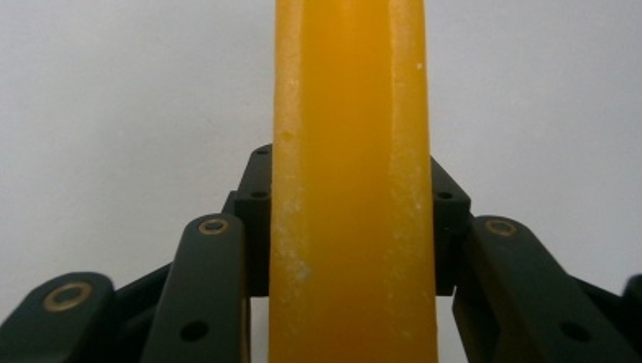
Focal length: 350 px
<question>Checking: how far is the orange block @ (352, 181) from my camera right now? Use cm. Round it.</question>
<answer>Approximately 7 cm</answer>
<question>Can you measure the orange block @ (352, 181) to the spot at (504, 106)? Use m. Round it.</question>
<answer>Approximately 0.15 m</answer>
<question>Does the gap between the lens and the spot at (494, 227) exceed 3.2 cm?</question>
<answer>Yes</answer>
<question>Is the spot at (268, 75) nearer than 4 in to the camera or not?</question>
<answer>No</answer>
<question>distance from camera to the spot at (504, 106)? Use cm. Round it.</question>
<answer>Approximately 18 cm</answer>
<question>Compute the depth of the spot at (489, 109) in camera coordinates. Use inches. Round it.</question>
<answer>Approximately 7 in</answer>
